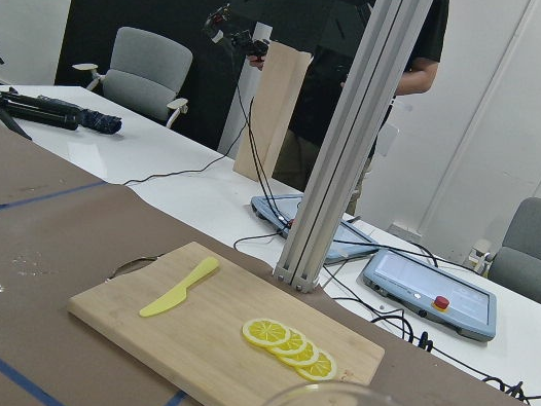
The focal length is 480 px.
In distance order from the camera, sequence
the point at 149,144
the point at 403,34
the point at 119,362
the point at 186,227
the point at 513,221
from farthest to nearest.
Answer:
the point at 513,221, the point at 149,144, the point at 186,227, the point at 403,34, the point at 119,362

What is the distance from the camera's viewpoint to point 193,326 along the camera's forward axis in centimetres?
55.9

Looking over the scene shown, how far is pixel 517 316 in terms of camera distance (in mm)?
1136

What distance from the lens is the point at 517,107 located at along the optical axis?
223.2 cm

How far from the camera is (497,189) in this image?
7.746ft

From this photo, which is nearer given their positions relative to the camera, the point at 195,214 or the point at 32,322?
the point at 32,322

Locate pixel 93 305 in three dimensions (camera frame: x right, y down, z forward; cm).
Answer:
(-20.0, 11.6, 54.1)

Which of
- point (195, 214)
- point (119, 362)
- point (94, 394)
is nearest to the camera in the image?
point (94, 394)

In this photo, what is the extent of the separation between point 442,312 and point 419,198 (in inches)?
64.89

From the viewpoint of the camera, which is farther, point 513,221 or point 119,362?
point 513,221

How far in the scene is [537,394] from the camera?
851 millimetres

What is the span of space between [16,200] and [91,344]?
32.7cm

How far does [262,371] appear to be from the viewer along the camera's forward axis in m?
0.524

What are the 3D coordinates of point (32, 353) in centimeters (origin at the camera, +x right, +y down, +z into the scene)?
(-23.6, 14.9, 47.8)

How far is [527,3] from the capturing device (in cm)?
211.6

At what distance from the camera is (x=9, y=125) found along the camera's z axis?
46.27 inches

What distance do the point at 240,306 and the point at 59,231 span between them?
0.284 metres

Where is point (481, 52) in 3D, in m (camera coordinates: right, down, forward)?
(1.004, -0.714, 2.241)

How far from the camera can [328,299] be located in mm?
723

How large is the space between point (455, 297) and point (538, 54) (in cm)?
162.4

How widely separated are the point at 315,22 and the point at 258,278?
2.672 feet

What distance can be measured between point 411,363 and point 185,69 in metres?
2.333

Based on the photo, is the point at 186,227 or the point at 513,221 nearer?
the point at 186,227
